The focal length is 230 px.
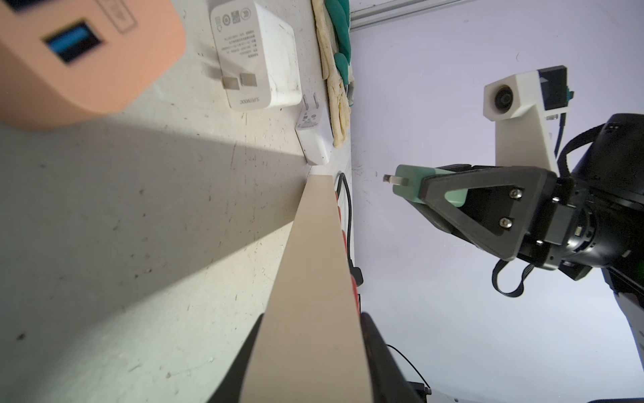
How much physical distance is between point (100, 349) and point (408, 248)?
0.664m

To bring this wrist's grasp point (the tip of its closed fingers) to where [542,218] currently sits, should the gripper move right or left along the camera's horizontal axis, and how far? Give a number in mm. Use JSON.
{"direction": "right", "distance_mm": 169}

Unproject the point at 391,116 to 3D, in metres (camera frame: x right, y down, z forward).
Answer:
(0.214, -0.221, 0.643)

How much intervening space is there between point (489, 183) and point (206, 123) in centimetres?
19.6

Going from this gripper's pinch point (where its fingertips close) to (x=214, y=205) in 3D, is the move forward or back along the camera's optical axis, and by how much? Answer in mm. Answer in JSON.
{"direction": "forward", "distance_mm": 28}

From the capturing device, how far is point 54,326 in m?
0.066

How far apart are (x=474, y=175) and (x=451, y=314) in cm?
59.6

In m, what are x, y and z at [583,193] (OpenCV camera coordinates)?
(0.195, -0.004, 0.165)

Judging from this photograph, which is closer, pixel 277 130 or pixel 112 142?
pixel 112 142

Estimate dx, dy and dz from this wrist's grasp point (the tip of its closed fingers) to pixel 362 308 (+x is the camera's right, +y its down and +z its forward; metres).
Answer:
(0.142, 0.265, 0.602)

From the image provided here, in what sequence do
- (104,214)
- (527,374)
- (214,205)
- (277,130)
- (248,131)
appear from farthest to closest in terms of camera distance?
(527,374)
(277,130)
(248,131)
(214,205)
(104,214)

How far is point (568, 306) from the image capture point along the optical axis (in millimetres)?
536

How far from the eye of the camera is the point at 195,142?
0.110m

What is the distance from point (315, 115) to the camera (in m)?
0.245

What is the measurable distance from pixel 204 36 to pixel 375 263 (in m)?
0.660

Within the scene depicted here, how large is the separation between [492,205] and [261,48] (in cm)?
19.5

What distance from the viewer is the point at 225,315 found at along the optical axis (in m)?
0.131

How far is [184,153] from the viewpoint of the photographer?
4.12 inches

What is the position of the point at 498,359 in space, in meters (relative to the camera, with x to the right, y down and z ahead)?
(0.472, 0.391, 0.587)

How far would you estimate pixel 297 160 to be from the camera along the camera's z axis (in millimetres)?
225

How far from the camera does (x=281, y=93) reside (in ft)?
0.457

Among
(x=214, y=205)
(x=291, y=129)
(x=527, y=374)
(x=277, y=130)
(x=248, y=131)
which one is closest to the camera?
(x=214, y=205)

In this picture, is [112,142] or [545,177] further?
[545,177]

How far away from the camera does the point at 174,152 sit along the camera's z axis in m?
0.100

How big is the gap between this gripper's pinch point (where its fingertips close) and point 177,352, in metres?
0.065

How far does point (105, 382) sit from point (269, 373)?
65 mm
